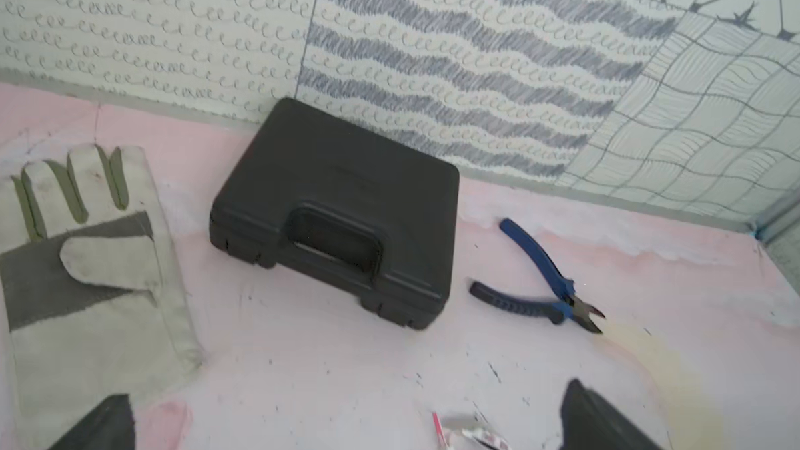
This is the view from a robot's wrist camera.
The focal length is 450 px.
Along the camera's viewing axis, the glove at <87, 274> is 38.2 centimetres out.
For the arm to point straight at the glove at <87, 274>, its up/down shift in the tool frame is 16.2 centimetres down.
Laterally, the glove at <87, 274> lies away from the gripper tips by 22.4 centimetres left.
